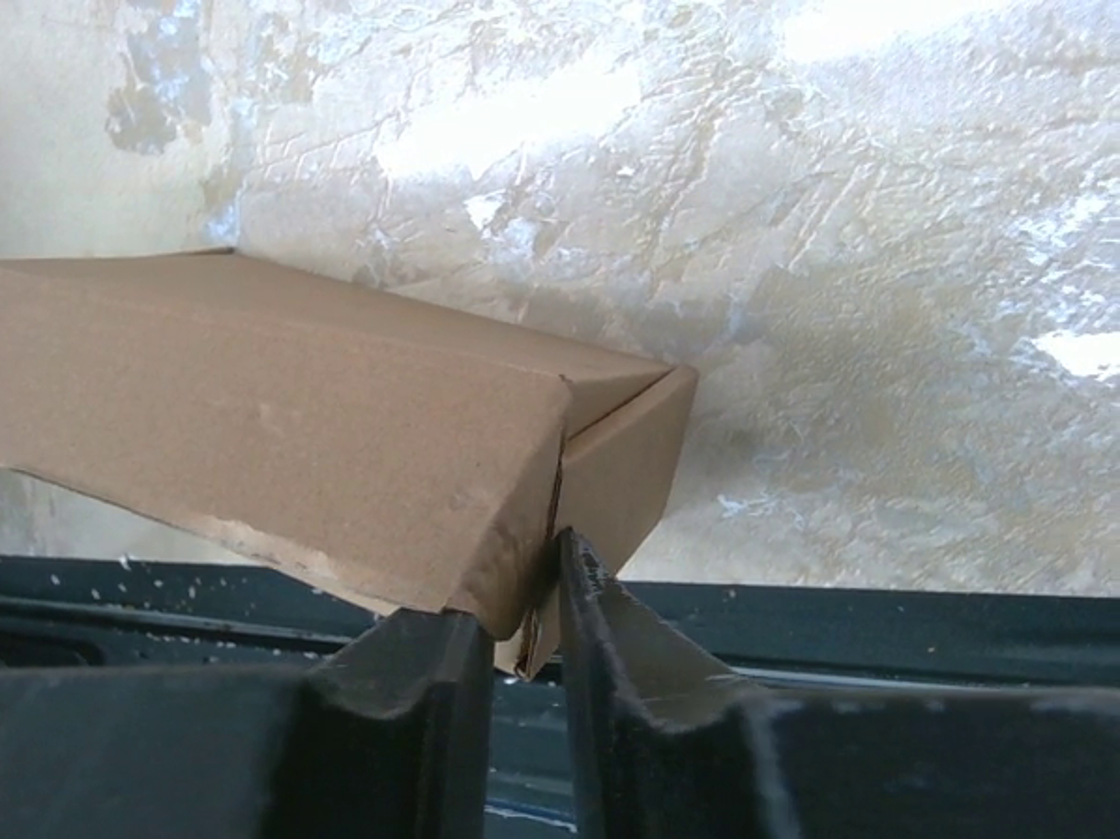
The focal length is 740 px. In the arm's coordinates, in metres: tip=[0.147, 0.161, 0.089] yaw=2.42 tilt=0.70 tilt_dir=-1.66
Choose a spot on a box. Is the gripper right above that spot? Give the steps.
Box: at (384, 448)
Where the gripper would land: (659, 438)
Error right in the picture ≈ -0.020 m
Error up in the picture ≈ 0.023 m
Picture right, in the arm's axes = (cos(yaw), sin(yaw)) = (cos(2.42), sin(2.42)) = (-0.751, 0.661)
Picture up, in the arm's axes = (-sin(yaw), cos(yaw)) = (-0.661, -0.751)
Move = error right × picture right + error up × picture up = -0.020 × (-0.751, 0.661) + 0.023 × (-0.661, -0.751) = (0.000, -0.030) m
Target = tip + move = (0.147, 0.161) + (0.000, -0.030) = (0.147, 0.131) m
Length of the move = √(0.000² + (-0.030)²) = 0.030 m
Lined up (within 0.02 m)? 0.030 ≥ 0.02, so no
